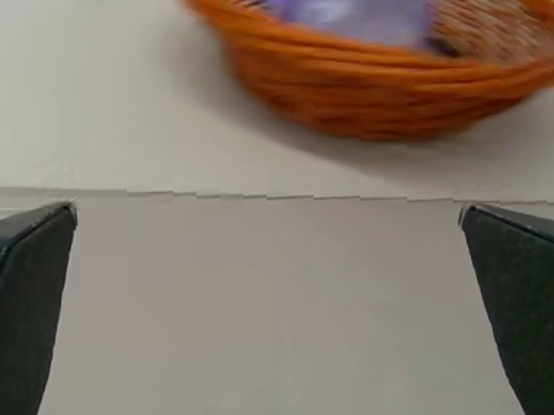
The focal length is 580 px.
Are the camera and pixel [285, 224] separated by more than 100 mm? Yes.
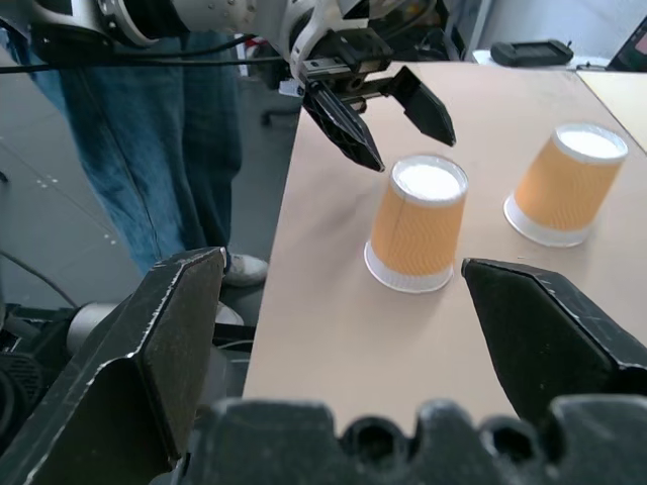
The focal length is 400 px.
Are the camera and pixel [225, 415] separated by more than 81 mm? No.
